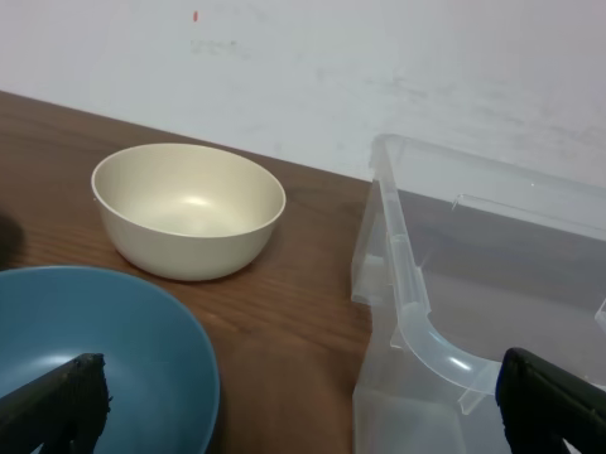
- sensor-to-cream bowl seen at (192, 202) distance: 439 mm
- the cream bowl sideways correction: 109 mm to the left
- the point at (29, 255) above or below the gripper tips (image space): above
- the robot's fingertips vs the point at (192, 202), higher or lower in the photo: lower
